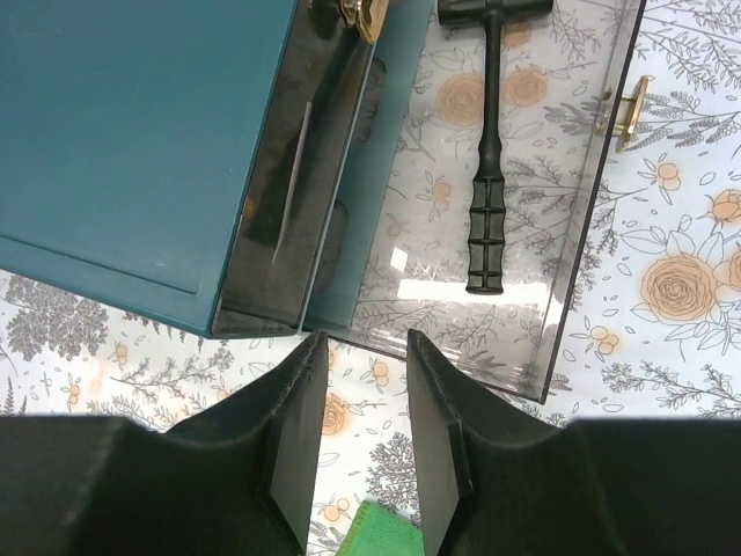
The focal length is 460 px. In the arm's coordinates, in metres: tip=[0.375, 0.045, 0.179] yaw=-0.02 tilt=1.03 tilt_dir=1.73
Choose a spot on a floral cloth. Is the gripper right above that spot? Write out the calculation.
Floral cloth: at (652, 342)
Spot straight below the gripper: (441, 342)
Offset right in the image ≈ 0.126 m
Offset up in the image ≈ 0.000 m
Image right, in the arm's axes = (cos(yaw), sin(yaw)) = (cos(-0.02), sin(-0.02)) = (1.000, -0.020)
Image up, in the arm's axes = (-sin(yaw), cos(yaw)) = (0.020, 1.000)
Move = offset right · image right + offset up · image up = 0.126 · (1.000, -0.020) + 0.000 · (0.020, 1.000) = (0.126, -0.003) m
Goal = tip + move = (0.375, 0.045) + (0.126, -0.003) = (0.501, 0.042) m
Distance to move = √(0.126² + (-0.003)²) = 0.126 m
Lined up (within 0.02 m)? 0.126 ≥ 0.02, so no
